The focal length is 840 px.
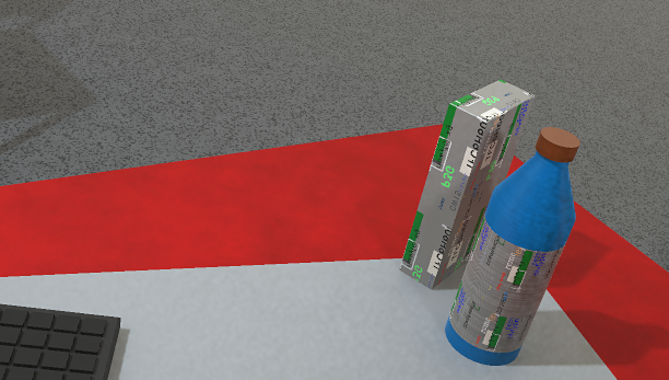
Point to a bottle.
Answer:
(515,254)

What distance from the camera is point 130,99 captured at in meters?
2.33

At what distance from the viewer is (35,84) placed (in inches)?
90.33

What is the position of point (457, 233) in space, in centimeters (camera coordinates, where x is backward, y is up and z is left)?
(-75.4, -3.9, -11.1)

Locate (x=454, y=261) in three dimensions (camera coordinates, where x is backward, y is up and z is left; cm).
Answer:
(-78.5, -6.7, -11.2)

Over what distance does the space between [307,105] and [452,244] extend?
179.5cm

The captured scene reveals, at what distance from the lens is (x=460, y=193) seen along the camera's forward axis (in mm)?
717

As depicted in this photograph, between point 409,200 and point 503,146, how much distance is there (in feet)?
0.59

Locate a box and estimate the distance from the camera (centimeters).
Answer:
[464, 179], 71.0 centimeters

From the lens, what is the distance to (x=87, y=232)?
0.74m

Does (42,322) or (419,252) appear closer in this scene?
(42,322)

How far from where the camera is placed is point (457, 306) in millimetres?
701

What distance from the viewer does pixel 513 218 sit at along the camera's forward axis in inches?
24.83

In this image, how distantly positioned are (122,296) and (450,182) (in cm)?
29.0

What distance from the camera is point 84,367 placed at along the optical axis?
587mm

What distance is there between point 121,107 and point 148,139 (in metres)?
0.17

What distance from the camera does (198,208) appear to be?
0.81 m
